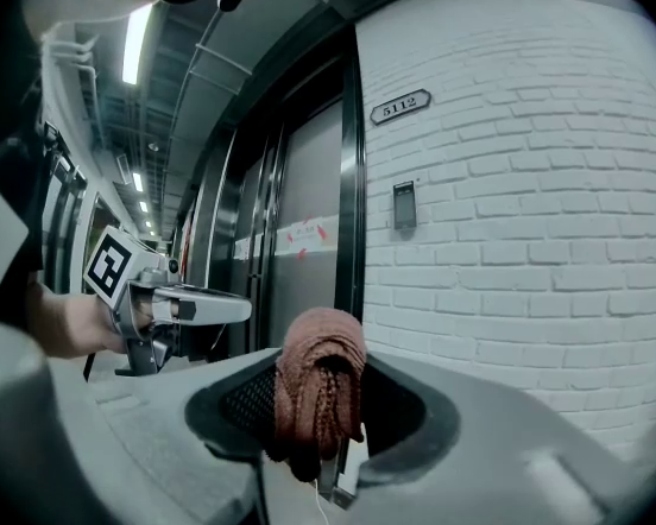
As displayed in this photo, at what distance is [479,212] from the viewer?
1.322ft

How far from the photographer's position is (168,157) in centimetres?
231.3

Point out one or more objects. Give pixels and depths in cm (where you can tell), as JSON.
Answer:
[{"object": "reddish-brown cloth", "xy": [320, 383]}, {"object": "number plate", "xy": [399, 106], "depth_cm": 56.9}]

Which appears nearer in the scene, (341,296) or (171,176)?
(341,296)

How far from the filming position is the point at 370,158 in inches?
25.87

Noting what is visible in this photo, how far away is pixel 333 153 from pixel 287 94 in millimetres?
883

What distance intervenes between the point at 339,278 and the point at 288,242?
2.379 feet

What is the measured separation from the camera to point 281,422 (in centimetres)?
7.3

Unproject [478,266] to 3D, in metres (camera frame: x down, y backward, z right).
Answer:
(0.012, -0.399, 0.398)

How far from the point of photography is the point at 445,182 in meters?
0.470

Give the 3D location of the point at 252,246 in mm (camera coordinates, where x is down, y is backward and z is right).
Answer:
(-135, -1450, -640)

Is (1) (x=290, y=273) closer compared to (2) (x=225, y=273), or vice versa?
(1) (x=290, y=273)

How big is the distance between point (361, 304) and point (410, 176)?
1.542 ft

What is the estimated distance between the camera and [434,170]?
492mm

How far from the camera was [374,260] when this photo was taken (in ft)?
1.984

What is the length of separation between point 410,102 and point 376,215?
0.501 m

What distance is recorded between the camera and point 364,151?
26.19 inches

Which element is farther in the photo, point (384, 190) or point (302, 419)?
point (384, 190)
